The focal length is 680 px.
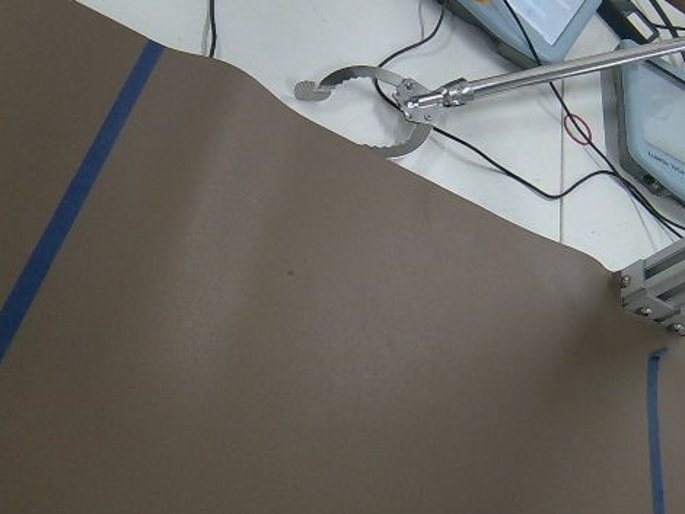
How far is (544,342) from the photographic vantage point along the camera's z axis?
1.476 feet

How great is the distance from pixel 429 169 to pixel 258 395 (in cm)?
35.7

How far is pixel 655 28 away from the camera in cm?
96.8

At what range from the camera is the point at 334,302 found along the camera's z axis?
1.278ft

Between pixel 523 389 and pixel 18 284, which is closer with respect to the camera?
pixel 18 284

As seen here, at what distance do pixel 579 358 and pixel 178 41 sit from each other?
40.5 centimetres

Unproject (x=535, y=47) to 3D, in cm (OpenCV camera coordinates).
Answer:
(21.5, -23.3, 76.1)

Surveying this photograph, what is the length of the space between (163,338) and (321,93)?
335 millimetres

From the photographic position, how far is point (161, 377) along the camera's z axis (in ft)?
1.062

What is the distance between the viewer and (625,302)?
0.497m

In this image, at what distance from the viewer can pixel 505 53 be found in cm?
76.9

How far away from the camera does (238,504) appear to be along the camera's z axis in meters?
0.312

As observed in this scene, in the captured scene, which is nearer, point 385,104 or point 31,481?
point 31,481

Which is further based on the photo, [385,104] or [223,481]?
[385,104]

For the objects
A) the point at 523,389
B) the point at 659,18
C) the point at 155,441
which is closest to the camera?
the point at 155,441

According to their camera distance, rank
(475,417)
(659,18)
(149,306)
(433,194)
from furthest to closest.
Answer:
(659,18)
(433,194)
(475,417)
(149,306)

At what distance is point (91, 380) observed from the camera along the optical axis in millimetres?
309

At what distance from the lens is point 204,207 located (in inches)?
14.94

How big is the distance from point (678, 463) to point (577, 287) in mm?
137

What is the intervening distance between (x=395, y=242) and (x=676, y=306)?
8.64 inches

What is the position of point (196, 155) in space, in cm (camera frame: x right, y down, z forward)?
(-8.4, -5.9, 39.4)

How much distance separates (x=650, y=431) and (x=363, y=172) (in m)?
0.264

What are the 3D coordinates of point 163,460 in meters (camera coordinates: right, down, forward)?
(-0.081, 0.093, 0.307)
